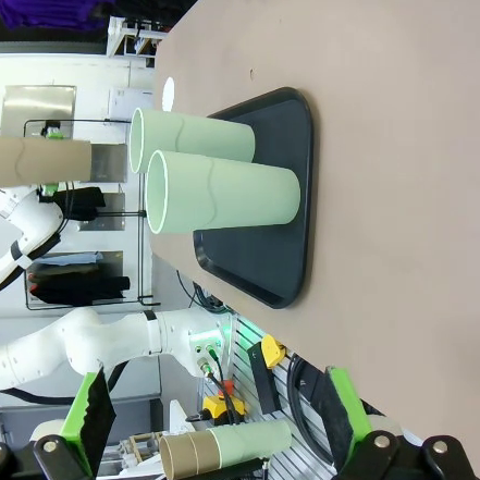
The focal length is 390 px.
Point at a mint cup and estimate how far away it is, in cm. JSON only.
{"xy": [156, 128], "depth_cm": 45.1}
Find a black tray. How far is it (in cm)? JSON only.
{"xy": [262, 259], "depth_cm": 51.4}
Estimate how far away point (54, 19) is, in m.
2.072
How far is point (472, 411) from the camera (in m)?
0.233
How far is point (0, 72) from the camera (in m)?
3.471
